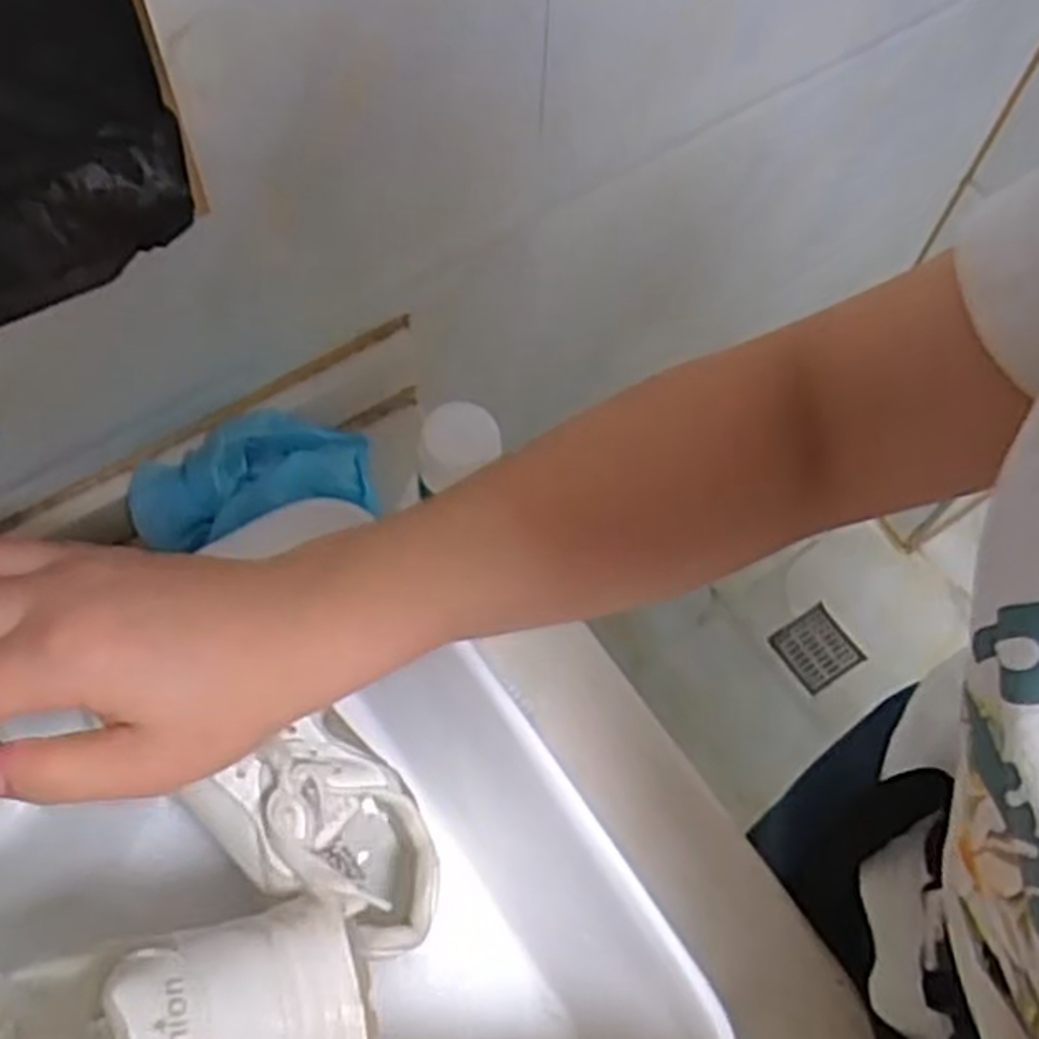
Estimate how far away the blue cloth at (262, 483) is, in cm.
63.7
